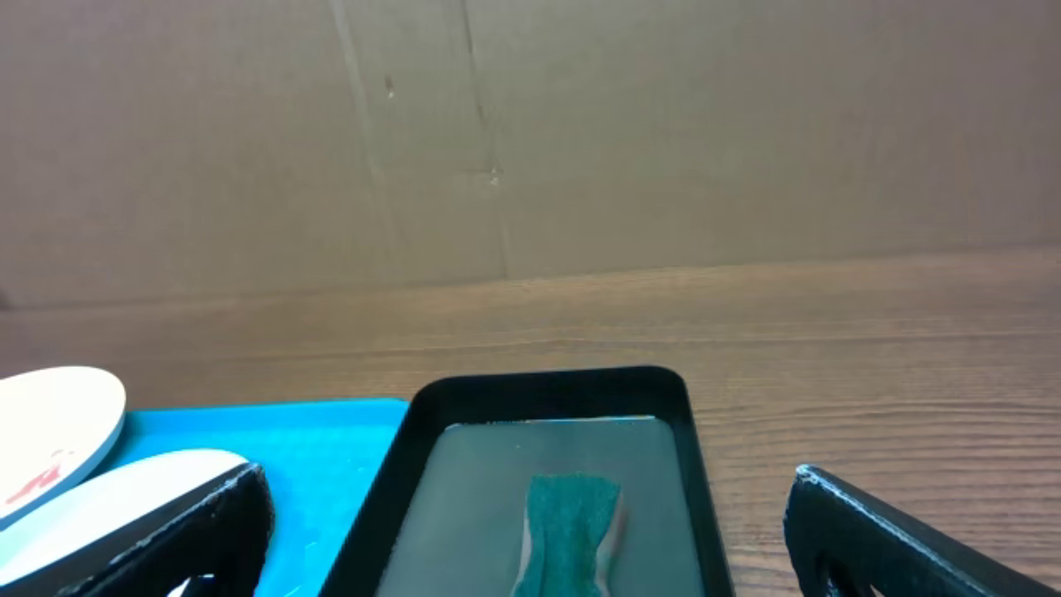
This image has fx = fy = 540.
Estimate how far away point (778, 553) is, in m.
0.28
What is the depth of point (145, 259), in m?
0.74
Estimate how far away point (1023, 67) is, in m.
0.49
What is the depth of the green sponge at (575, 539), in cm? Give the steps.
Physical span ≈ 4.7 cm
Endpoints: (525, 532), (615, 545)
Span in the image = √((615 − 525)² + (545 − 532)²) = 91 px
Distance from the camera = focal length × physical span ÷ span in the image = 540 × 4.7 ÷ 91 = 27.9 cm
